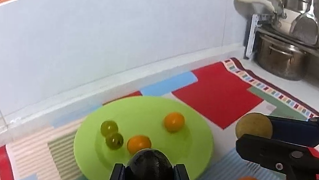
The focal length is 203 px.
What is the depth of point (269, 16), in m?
0.574
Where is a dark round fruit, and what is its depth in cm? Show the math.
Pixel: (150, 171)
Edge pixels: (125, 172), (173, 170)
Size in pixels = sqrt((173 - 125)^2 + (172 - 170)^2) = 48 px
Real size ≈ 2.7 cm
Distance = focal length * real size / size in pixels = 203 * 2.7 / 48 = 11.4 cm
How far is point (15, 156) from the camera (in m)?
0.291
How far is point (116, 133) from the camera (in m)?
0.308
